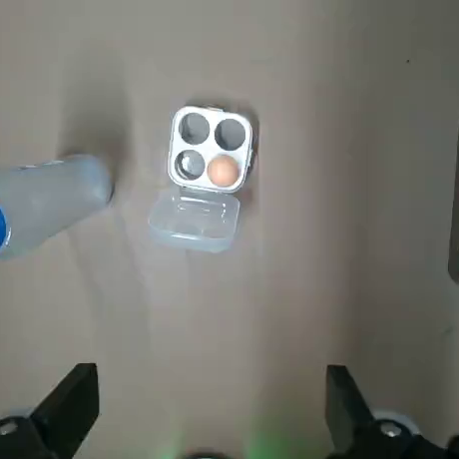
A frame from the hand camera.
| the egg box at 195,215 fingertip range | 34 cm |
